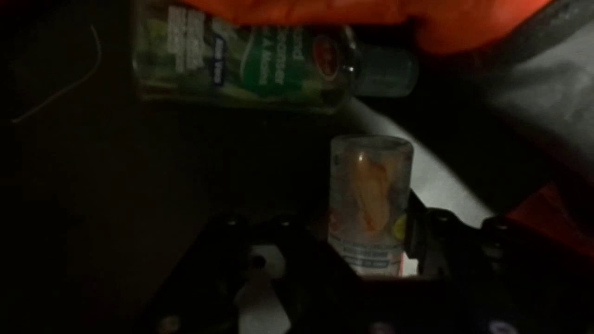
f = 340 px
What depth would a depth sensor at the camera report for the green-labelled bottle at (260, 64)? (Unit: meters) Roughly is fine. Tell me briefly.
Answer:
Estimated at 0.13 m.
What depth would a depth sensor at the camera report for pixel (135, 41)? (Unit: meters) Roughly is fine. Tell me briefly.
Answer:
Estimated at 0.12 m.
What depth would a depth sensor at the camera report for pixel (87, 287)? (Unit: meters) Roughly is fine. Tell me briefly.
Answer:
Estimated at 0.15 m.
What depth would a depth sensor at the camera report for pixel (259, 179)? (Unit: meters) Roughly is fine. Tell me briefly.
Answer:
Estimated at 0.16 m.
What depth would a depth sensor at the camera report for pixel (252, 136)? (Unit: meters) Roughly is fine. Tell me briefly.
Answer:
Estimated at 0.16 m.
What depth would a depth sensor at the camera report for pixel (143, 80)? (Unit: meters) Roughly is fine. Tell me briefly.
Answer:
Estimated at 0.12 m.
